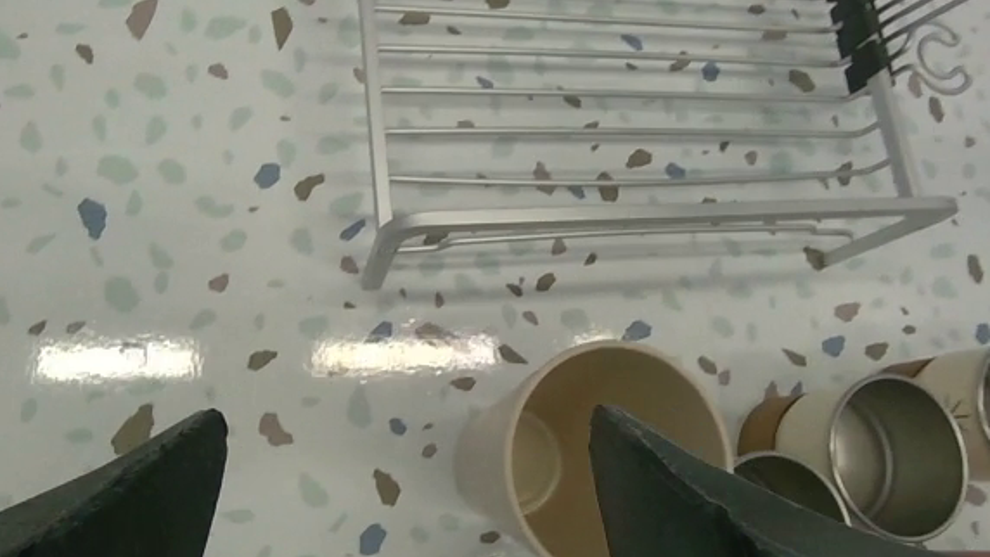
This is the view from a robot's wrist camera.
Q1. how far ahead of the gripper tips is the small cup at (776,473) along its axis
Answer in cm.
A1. ~6.9 cm.

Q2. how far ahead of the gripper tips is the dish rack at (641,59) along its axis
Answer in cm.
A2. ~32.5 cm.

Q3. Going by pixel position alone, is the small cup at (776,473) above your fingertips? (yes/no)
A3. No.

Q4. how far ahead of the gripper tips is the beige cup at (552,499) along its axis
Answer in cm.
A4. ~7.8 cm.

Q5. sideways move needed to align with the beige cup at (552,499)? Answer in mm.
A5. 64 mm to the right.

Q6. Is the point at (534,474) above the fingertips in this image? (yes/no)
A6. No.

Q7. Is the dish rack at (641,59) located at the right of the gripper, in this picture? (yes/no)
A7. Yes.

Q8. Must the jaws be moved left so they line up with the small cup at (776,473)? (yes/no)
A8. No.

